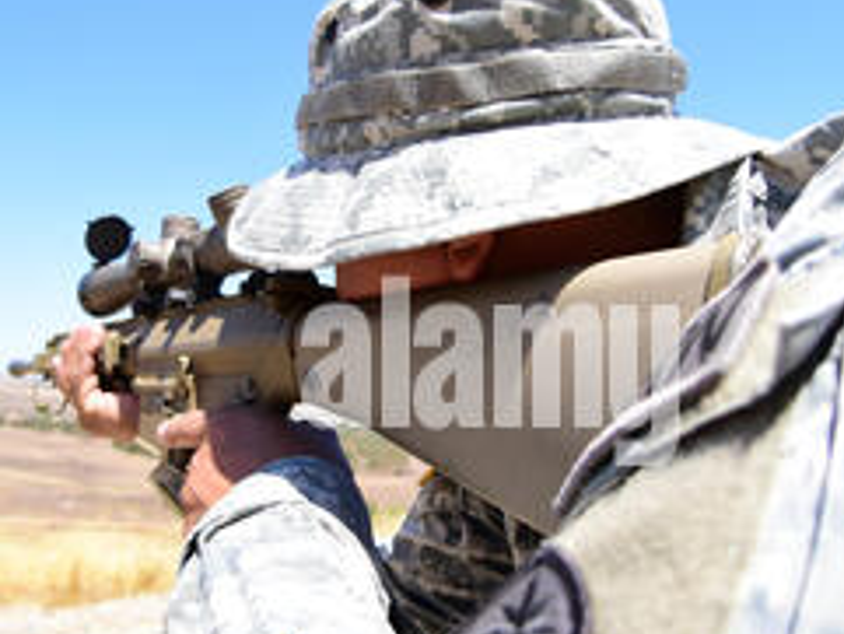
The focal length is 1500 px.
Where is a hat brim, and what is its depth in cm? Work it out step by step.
Position in the image: (474, 187)
Edge pixels: (229, 229), (768, 145)
Apparent size = √((768 - 229)² + (229 - 145)²) = 546 px
Physical size ≈ 31.7 cm
Distance from the camera = focal length · physical size / apparent size = 1500 · 31.7 / 546 = 87.1 cm
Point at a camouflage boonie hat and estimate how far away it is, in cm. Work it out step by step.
Position in the image: (481, 99)
Edge pixels: (236, 211), (663, 22)
Apparent size = √((663 - 236)² + (211 - 22)²) = 467 px
Physical size ≈ 28.2 cm
Distance from the camera = focal length · physical size / apparent size = 1500 · 28.2 / 467 = 90.6 cm
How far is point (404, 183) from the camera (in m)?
0.890
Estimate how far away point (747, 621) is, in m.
0.537
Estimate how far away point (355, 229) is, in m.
0.895
